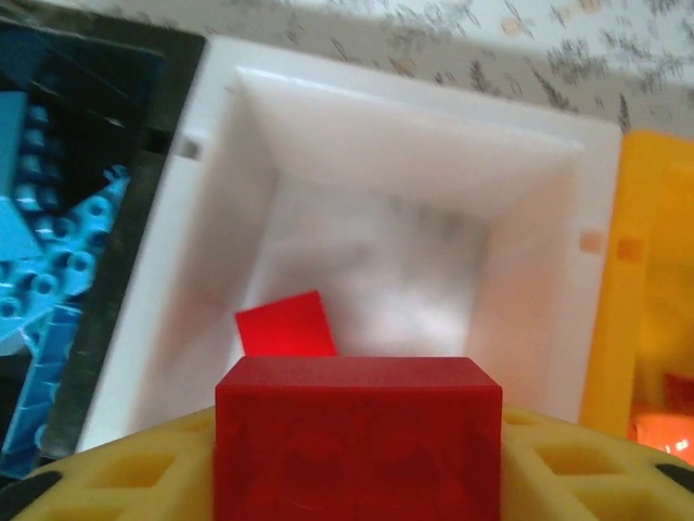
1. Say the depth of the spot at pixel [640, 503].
It's roughly 0.059 m from the lens.
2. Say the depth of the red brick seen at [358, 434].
It's roughly 0.066 m from the lens.
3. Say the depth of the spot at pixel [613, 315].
It's roughly 0.107 m from the lens.
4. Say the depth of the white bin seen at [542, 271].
It's roughly 0.130 m from the lens.
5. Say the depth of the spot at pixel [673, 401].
It's roughly 0.174 m from the lens.
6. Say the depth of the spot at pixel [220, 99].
It's roughly 0.118 m from the lens.
